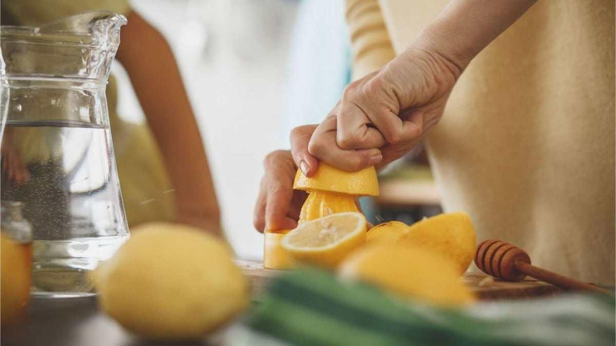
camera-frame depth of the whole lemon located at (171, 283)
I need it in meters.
0.490 m.
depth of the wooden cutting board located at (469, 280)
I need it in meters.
0.727 m.
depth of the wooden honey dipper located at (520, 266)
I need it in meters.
0.696 m.
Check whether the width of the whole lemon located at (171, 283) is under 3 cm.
nope
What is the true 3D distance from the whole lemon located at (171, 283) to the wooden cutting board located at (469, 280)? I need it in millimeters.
I get 310 mm.
